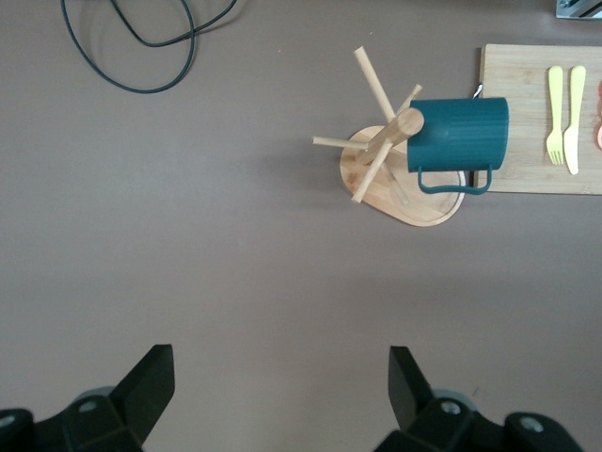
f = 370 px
Work out how far the surface at (x=284, y=110) is from the camera's viewpoint.
(A) 30 centimetres
(B) 62 centimetres
Answer: (B)
Taking depth into account, what's the distance between the surface at (x=566, y=399) and the surface at (x=284, y=110)?
(A) 72 centimetres
(B) 117 centimetres
(C) 27 centimetres
(D) 44 centimetres
Answer: (A)
How far off is the surface at (x=566, y=399) from whoever took this picture?
(A) 65 centimetres
(B) 96 centimetres
Answer: (A)
What's the camera depth reading for the surface at (x=408, y=439)?
(A) 3 centimetres
(B) 9 centimetres
(C) 5 centimetres
(D) 16 centimetres
Answer: (B)
From the camera, how far is the surface at (x=295, y=124)?
(A) 233 centimetres
(B) 96 centimetres
(C) 62 centimetres
(D) 150 centimetres
Answer: (C)
From this vantage point, how far off is the surface at (x=288, y=29)?
(A) 61 centimetres
(B) 124 centimetres
Answer: (A)
